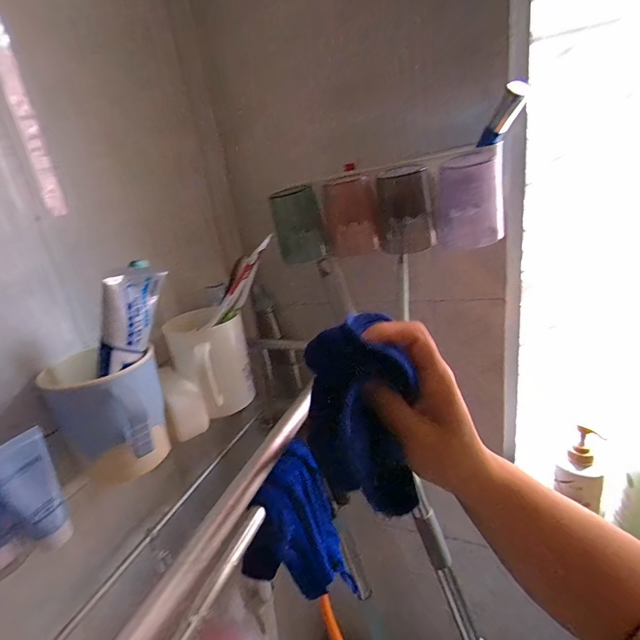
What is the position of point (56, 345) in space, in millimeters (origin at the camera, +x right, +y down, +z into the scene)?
(-234, 23, 330)

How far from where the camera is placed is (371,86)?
0.52 m

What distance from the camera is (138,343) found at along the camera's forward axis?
0.31 metres

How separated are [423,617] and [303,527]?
656mm

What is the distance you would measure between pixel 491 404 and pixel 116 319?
19.98 inches

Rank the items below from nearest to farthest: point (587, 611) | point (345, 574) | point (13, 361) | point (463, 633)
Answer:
point (587, 611)
point (13, 361)
point (345, 574)
point (463, 633)

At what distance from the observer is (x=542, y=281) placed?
0.64m

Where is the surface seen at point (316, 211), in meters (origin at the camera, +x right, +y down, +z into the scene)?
(-0.004, -0.130, 0.441)

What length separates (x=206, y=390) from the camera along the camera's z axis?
366mm

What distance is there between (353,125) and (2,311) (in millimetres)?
489

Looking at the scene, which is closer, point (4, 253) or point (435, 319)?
point (4, 253)

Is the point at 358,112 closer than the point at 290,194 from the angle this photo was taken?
No

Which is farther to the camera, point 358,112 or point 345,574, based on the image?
point 358,112

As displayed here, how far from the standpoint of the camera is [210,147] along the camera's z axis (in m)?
0.53

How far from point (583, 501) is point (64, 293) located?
72.7 cm

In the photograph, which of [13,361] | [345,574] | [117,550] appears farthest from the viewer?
[345,574]

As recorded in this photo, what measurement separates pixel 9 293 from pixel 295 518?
340 millimetres

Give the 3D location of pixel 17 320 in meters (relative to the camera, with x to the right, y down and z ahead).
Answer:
(-0.251, 0.001, 0.307)

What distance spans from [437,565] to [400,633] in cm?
47.0

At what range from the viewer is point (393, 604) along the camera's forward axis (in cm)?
83.6

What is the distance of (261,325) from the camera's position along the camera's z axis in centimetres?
61.4

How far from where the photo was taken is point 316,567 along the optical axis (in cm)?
41.8

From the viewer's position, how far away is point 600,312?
0.59 meters
